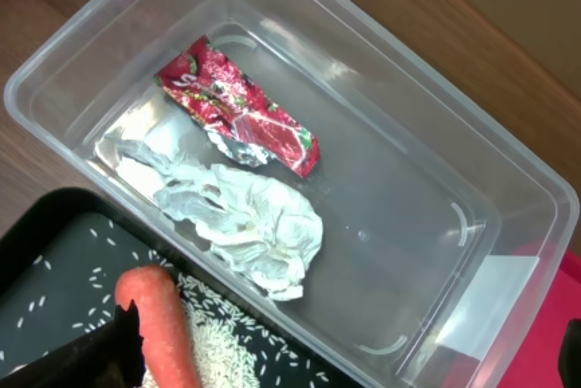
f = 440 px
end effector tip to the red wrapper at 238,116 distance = 0.278 m
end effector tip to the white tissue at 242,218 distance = 0.228 m
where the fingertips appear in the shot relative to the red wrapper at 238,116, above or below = below
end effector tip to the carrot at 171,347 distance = 0.232 m
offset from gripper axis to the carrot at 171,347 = 0.118 m left and 0.145 m down
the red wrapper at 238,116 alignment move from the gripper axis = 0.090 m left and 0.028 m down
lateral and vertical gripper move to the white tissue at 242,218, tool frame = 0.078 m left and 0.083 m down
